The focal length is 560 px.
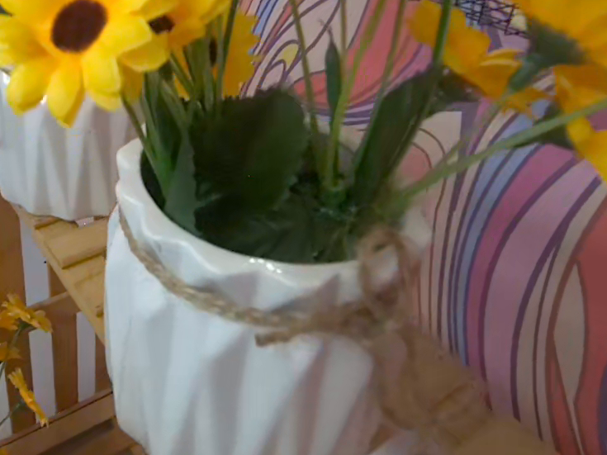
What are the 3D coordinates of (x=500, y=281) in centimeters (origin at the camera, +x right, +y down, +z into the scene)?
(15.6, 4.0, 55.3)

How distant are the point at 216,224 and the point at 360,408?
55 mm

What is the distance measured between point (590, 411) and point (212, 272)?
0.480m

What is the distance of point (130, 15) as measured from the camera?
9.1 cm

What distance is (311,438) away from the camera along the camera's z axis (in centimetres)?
15.2

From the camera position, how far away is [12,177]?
24.1cm

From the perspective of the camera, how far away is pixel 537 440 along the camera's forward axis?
0.711 feet

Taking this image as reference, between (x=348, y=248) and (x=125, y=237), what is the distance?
0.056 metres

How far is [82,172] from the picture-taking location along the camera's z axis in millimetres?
238

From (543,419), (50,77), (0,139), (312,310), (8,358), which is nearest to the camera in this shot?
(50,77)

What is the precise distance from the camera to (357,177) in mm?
149

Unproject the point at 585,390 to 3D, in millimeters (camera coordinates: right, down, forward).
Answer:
(204, 114, 528)

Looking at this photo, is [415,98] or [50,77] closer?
[50,77]

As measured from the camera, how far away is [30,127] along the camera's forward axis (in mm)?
222

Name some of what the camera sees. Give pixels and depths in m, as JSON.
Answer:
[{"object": "glazed sunflower pot", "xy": [228, 382], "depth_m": 0.138}]

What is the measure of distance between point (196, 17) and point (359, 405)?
0.317 ft

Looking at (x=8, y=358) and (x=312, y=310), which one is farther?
(x=8, y=358)

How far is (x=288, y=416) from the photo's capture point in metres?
0.142
